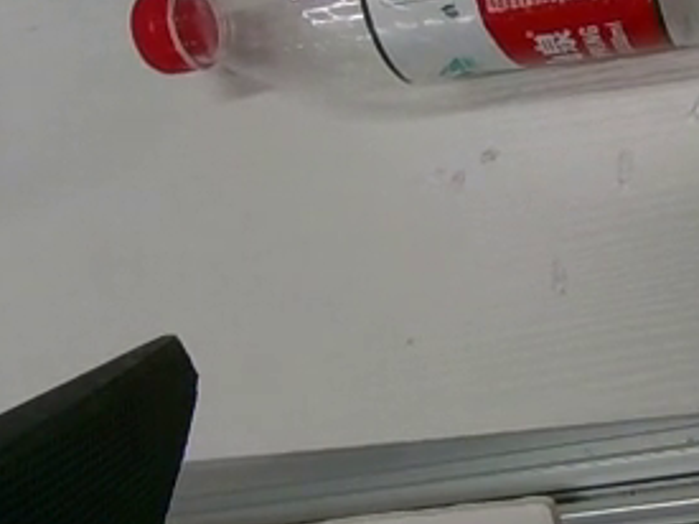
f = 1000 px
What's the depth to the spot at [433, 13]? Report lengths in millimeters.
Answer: 295
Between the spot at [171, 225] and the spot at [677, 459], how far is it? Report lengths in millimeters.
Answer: 226
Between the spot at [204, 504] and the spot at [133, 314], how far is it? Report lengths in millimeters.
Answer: 90
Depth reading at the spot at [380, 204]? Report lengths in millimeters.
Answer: 387
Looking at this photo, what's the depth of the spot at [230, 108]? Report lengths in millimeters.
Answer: 408
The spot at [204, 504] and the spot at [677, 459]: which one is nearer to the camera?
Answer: spot at [677, 459]
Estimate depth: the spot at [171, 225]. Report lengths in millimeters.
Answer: 432
